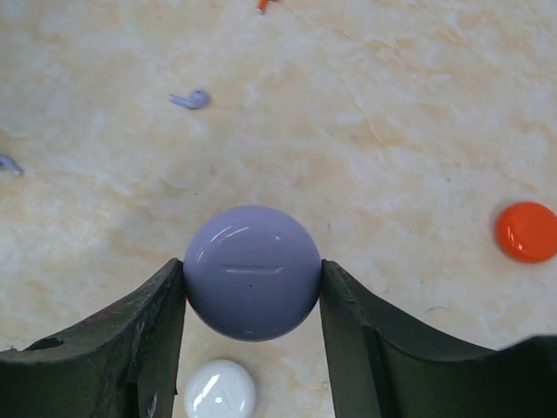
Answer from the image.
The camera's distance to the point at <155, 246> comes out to 308 mm.
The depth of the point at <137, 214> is 314 mm.
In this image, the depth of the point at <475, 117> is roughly 350 mm.
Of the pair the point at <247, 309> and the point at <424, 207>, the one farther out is the point at <424, 207>.
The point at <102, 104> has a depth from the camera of 339 mm.
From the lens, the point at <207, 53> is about 357 mm away.
